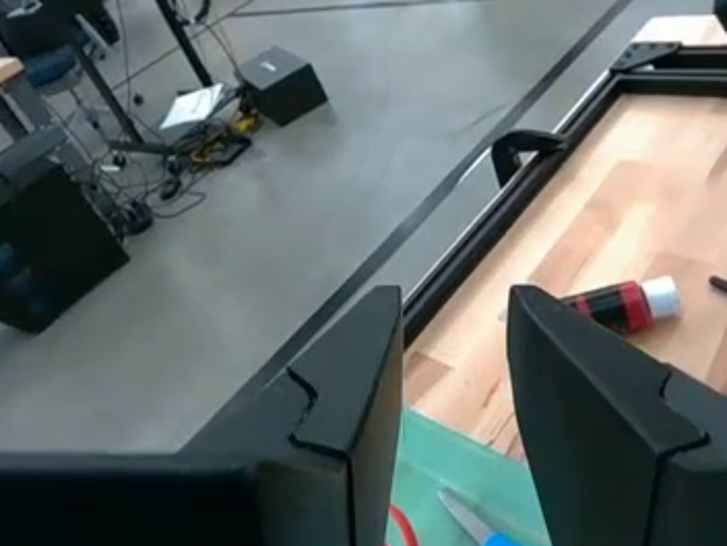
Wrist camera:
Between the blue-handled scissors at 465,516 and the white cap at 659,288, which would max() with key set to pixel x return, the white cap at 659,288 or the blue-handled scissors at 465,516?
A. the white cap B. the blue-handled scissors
A.
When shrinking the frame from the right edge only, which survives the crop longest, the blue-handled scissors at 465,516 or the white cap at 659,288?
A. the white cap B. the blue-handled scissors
B.
